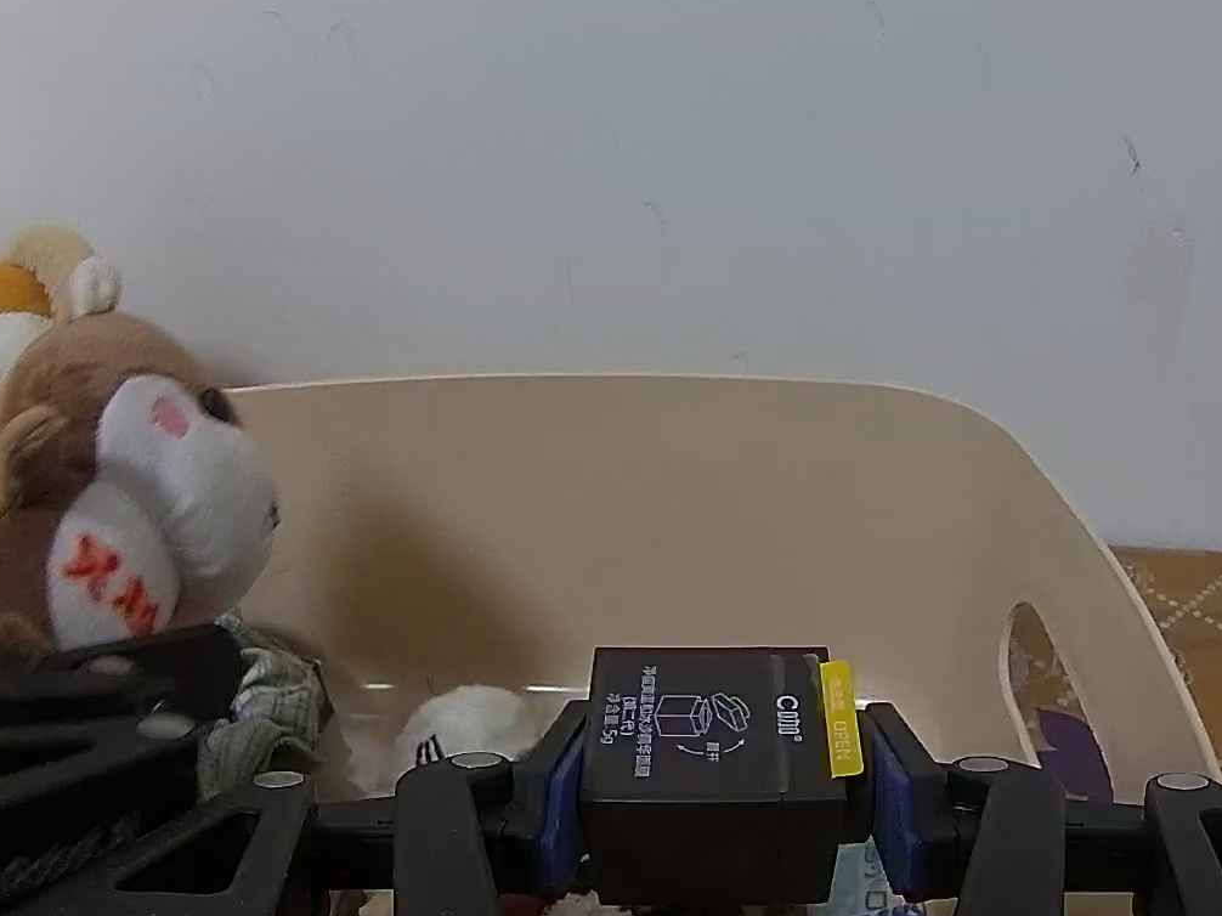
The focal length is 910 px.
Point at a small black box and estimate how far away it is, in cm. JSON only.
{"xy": [714, 801], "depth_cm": 11.5}
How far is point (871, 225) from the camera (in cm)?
35.1
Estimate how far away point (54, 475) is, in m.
0.13
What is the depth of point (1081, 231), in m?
0.34
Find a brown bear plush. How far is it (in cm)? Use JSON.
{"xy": [128, 510], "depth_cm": 13.9}
